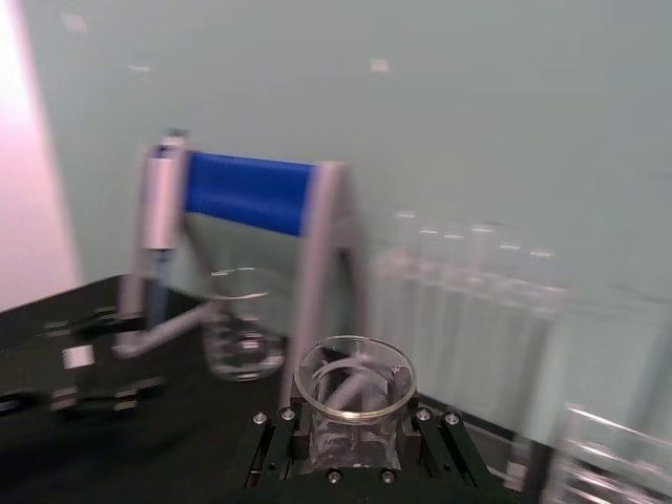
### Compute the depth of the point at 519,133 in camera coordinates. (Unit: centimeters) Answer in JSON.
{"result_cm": 35.6}

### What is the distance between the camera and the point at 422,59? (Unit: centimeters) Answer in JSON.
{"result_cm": 38.6}

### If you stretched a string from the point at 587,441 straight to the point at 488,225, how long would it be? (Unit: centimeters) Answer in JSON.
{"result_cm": 22.4}

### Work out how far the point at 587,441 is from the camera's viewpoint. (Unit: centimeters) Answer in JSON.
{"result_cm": 38.5}

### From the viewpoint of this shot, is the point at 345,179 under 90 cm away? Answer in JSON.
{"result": true}

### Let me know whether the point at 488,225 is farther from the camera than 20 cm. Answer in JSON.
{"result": true}

